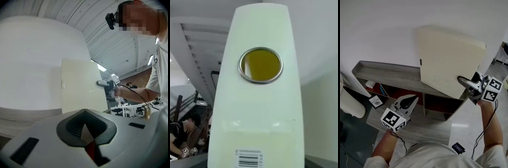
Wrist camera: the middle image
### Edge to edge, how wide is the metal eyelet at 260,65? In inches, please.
1.6

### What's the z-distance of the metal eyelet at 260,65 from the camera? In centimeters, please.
10.0

